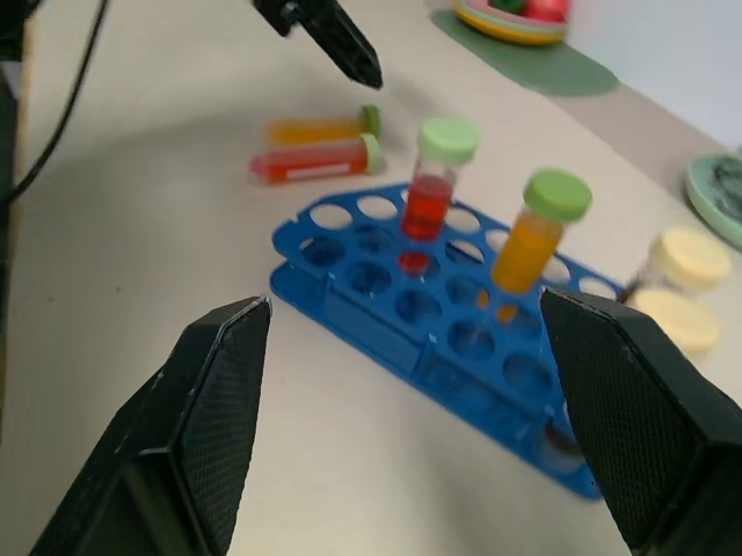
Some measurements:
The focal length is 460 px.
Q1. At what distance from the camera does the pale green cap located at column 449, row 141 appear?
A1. 9.8 inches from the camera.

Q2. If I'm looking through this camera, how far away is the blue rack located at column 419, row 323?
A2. It's about 10.3 inches away.

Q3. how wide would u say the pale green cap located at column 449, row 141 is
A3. 1.4 inches or so.

